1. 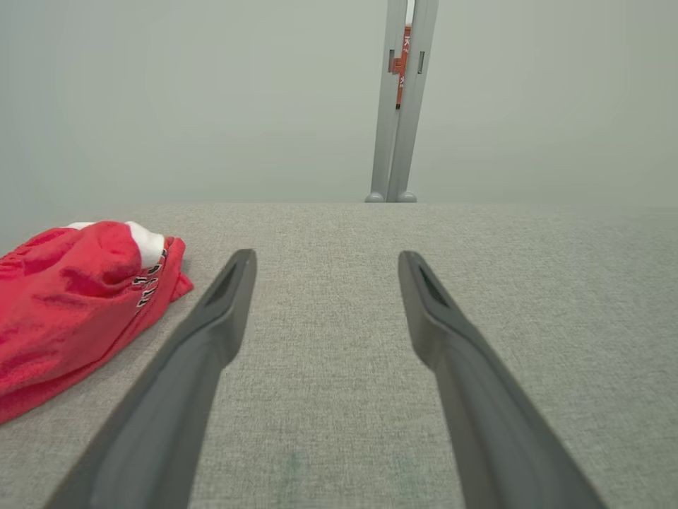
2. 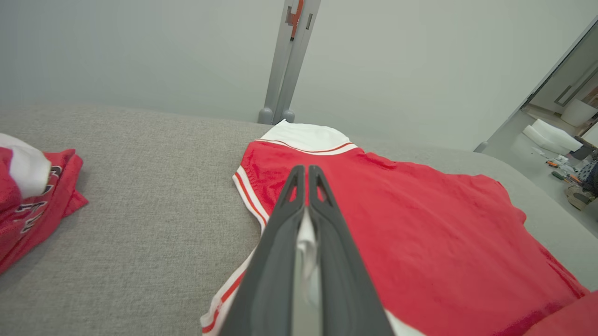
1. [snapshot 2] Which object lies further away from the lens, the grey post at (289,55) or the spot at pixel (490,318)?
the grey post at (289,55)
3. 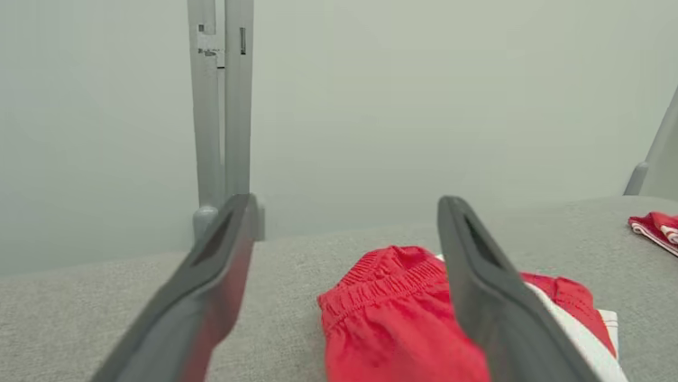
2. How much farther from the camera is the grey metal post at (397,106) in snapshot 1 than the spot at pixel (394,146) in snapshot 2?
19.3 centimeters
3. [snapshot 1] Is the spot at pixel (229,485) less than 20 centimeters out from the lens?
yes
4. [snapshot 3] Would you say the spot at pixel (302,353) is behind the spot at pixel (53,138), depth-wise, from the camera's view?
no
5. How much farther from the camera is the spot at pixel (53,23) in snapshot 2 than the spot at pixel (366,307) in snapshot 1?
18.9 centimeters
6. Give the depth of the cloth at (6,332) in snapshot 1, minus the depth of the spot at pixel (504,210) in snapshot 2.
-16.2 centimeters
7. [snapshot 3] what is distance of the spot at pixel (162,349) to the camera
~6.8 centimeters
